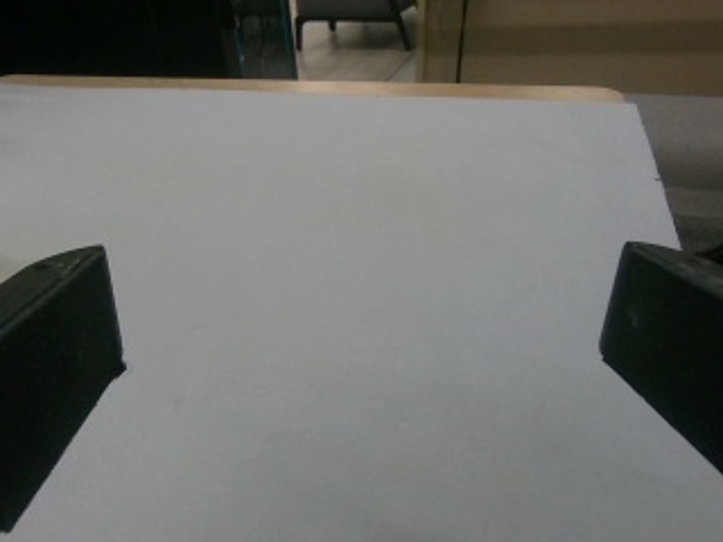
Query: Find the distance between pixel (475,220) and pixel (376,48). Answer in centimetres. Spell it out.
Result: Two hundred fifty-eight centimetres
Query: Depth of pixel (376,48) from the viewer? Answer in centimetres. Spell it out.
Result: Two hundred fifty-eight centimetres
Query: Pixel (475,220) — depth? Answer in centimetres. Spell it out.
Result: Twenty-six centimetres
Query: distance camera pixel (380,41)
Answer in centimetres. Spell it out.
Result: Two hundred sixty-nine centimetres
